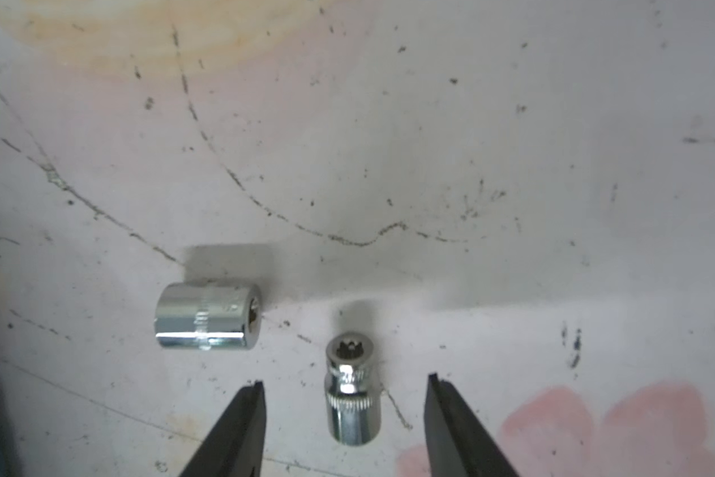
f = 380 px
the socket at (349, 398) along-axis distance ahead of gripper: 10 mm
